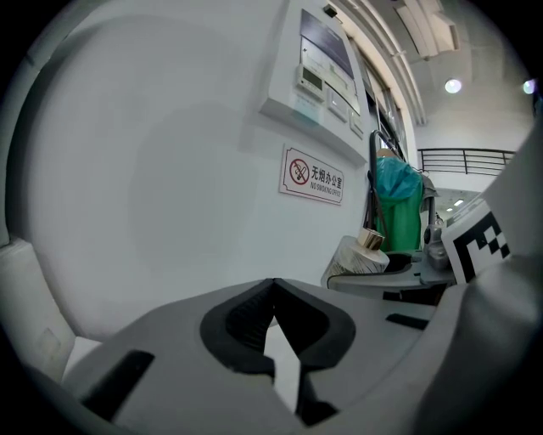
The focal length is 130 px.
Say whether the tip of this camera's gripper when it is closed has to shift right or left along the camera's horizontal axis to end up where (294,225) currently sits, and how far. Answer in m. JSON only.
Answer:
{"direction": "right", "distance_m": 0.049}

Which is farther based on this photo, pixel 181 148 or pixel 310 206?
pixel 310 206

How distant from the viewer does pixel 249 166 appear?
0.242 meters

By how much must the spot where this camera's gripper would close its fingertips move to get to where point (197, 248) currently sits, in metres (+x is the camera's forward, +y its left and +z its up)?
(0.099, 0.142, -0.004)

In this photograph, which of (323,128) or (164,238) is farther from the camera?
(323,128)

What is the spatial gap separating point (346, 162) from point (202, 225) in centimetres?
48.4

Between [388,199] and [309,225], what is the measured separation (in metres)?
0.428

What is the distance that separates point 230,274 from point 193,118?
0.309m

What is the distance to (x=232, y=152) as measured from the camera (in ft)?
0.727

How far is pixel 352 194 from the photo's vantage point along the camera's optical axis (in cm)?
43.3

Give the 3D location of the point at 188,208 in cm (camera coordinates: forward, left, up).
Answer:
(19.6, 14.1, 1.4)

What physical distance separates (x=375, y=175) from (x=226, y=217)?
56.3 centimetres

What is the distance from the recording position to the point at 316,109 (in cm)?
25.1

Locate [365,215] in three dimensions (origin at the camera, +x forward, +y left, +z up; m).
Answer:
(0.445, -0.373, 0.006)

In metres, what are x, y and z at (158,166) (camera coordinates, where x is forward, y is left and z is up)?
(0.162, 0.186, 0.084)

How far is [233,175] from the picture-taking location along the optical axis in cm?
22.9

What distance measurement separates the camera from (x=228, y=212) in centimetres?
23.2

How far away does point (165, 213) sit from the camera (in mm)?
177

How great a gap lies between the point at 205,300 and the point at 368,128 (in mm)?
722

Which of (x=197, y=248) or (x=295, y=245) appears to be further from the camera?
(x=295, y=245)

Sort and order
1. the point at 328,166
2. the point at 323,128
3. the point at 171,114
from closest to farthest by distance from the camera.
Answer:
the point at 171,114
the point at 323,128
the point at 328,166

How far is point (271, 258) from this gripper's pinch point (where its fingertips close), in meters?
0.185

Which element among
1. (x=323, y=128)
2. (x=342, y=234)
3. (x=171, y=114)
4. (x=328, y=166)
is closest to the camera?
(x=171, y=114)

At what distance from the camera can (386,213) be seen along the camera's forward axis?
468 mm

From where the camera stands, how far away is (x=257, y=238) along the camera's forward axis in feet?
0.874

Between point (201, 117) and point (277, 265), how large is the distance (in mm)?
351

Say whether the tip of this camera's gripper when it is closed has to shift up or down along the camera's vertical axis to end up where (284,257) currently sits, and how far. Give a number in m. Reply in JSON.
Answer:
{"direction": "down", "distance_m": 0.046}
